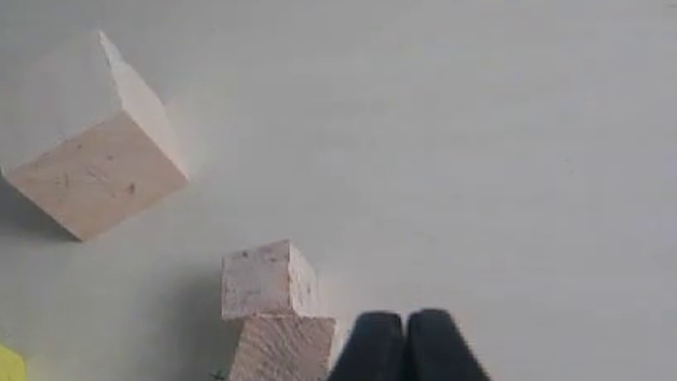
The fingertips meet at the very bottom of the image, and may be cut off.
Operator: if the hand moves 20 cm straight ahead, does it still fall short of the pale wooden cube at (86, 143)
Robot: Yes
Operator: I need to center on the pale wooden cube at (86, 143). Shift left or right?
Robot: Left
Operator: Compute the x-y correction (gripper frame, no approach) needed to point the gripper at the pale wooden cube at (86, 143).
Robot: Left by 17.5 cm / down by 9.0 cm
